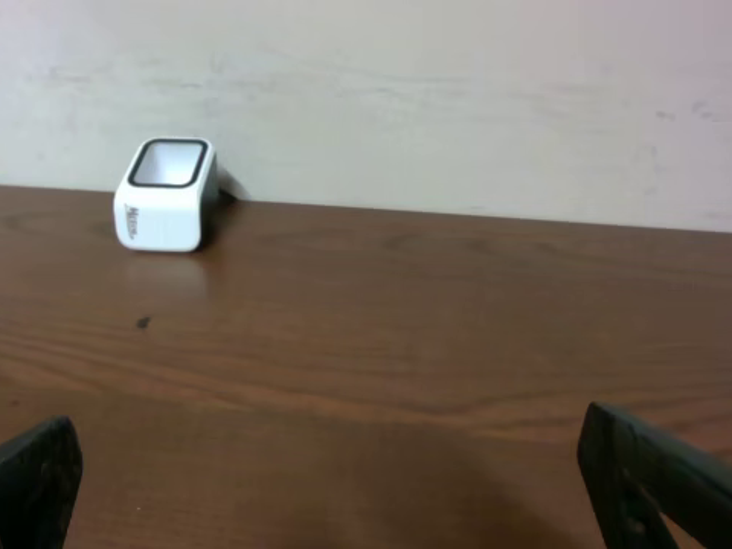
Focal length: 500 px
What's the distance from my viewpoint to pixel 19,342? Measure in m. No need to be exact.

Around 0.36 metres

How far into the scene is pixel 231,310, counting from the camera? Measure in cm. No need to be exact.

Around 41 centimetres

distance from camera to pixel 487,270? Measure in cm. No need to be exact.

Around 49 centimetres

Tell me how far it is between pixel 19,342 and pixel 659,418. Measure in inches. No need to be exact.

Around 18 inches

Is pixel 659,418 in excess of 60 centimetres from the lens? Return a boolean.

False

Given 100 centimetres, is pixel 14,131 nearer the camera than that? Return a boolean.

True

